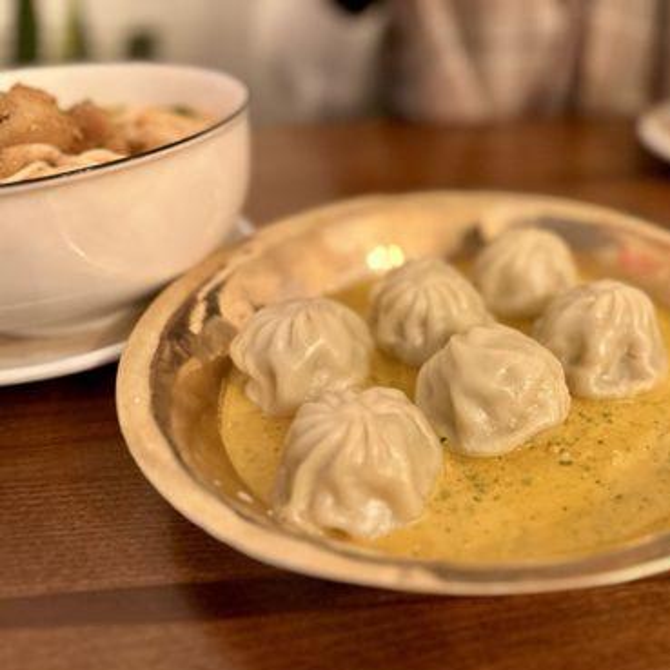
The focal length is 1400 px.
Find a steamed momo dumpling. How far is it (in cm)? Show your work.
Position in the image: (356, 463)
Edges: (275, 502), (433, 431)
Apparent span = sqrt((433 - 275)**2 + (502 - 431)**2) = 173 px
True span ~ 5.5 cm
Depth = focal length * true span / apparent span = 1400 * 5.5 / 173 = 44.5 cm
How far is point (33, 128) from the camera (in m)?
0.504
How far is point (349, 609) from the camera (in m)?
0.420
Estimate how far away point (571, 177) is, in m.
0.726
